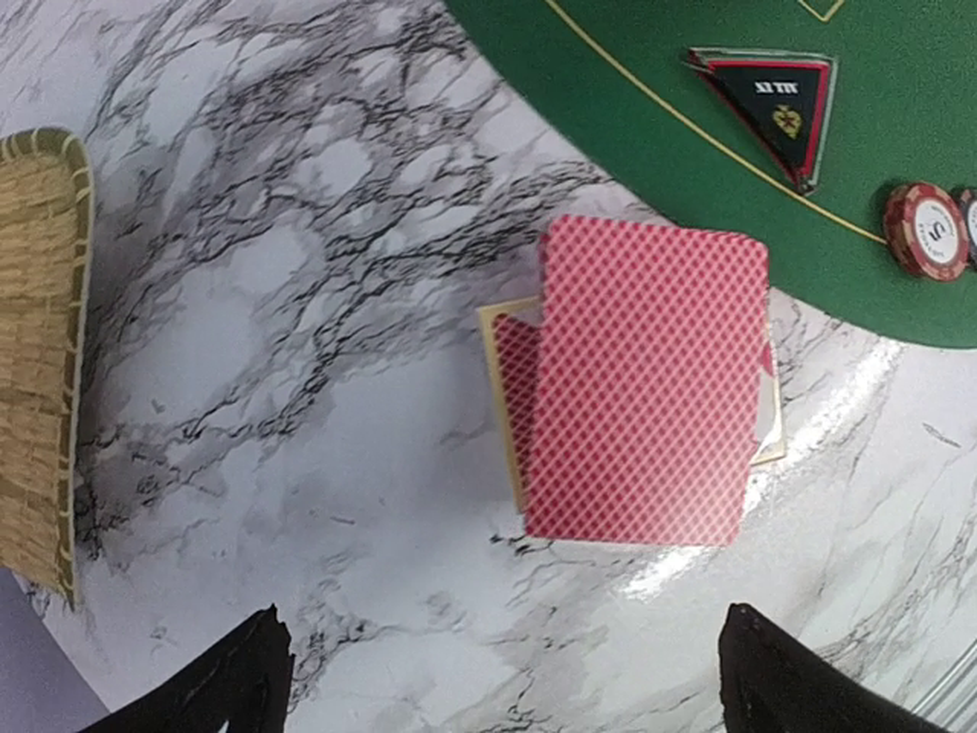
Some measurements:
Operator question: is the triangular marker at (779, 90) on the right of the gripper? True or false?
true

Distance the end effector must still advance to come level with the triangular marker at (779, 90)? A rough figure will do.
5 in.

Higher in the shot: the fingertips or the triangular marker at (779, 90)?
The triangular marker at (779, 90).

